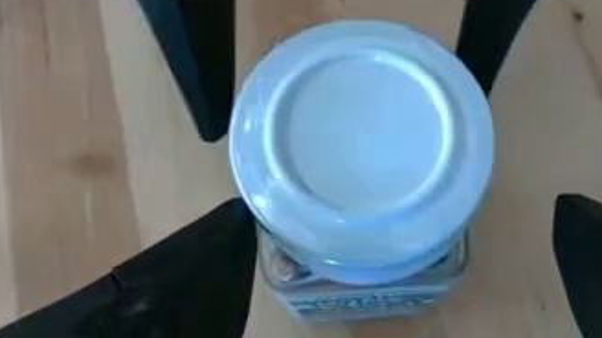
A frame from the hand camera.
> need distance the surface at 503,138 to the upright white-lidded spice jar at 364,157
around 12.6 centimetres
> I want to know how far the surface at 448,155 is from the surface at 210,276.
around 4.2 centimetres
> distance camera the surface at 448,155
around 9.5 centimetres
